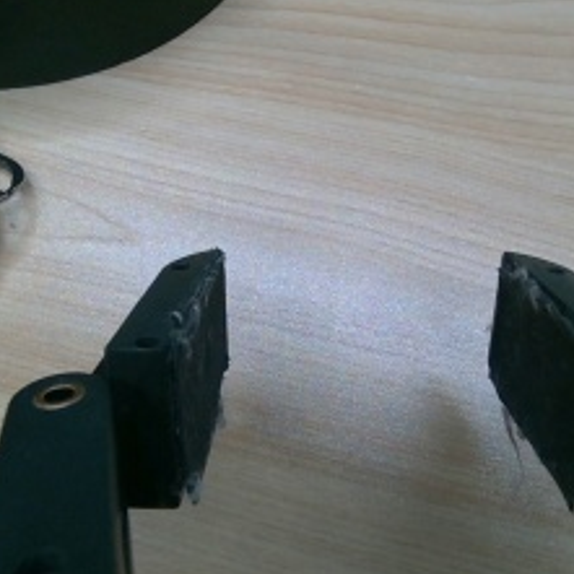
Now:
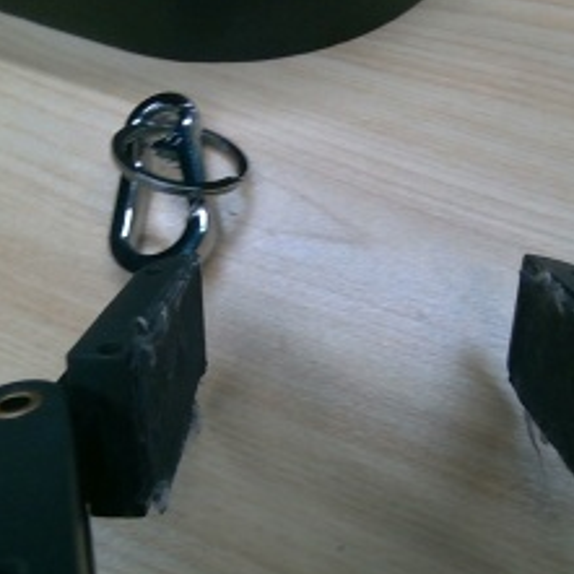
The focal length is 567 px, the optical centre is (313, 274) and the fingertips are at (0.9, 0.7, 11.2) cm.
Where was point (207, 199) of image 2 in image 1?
out of view
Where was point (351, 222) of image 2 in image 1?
[122, 222]
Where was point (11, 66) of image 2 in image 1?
out of view
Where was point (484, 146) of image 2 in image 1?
[251, 143]
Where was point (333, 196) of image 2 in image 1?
[107, 200]
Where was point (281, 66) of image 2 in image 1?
[66, 87]
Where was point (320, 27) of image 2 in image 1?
[107, 49]
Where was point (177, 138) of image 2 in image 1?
out of view
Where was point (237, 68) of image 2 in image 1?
[24, 93]
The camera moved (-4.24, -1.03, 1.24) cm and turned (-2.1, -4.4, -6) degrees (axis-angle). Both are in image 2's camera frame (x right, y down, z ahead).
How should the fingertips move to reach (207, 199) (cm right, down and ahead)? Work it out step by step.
In image 1: out of view, so can't triangulate
Depth ≈ 12.2 cm
Right of the camera = (x - centre x) · depth / focal length = (207 - 313) · 12.2 / 567 = -2.3 cm
Down from the camera = (y - centre y) · depth / focal length = (199 - 274) · 12.2 / 567 = -1.6 cm
From the fingertips = (right, down, depth) - fingertips = (-2.3, -1.6, 12.2) - (0.9, 0.7, 11.2) = (-3.2, -2.3, 1.0) cm
If I closed now, would that point be between the fingertips? no
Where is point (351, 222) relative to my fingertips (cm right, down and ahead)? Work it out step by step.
In image 1: (122, 222)
Lens distortion: small
Without the rotation = (122, 222) rotated by (2.1, 4.4, 6) degrees = (176, 185)
Parallax in x = 176 - 351 = -175 px
Pixels from centre = 176 - 313 = -137 px
Depth = (focal length · move right - pixels from centre · move ahead) / parallax = (567 · (-4.24) - (-137) · 1.24) / (-175) = (-2404.08 - (-169.88)) / (-175) = -2234.2 / (-175) = 12.8 cm
Right of the camera = (x - centre x) · depth / focal length = (351 - 313) · 12.8 / 567 = 0.9 cm
Down from the camera = (y - centre y) · depth / focal length = (222 - 274) · 12.8 / 567 = -1.2 cm
From the fingertips = (right, down, depth) - fingertips = (0.9, -1.2, 12.8) - (0.9, 0.7, 11.2) = (0.0, -1.9, 1.6) cm
If I closed now, would that point be between the fingertips? no
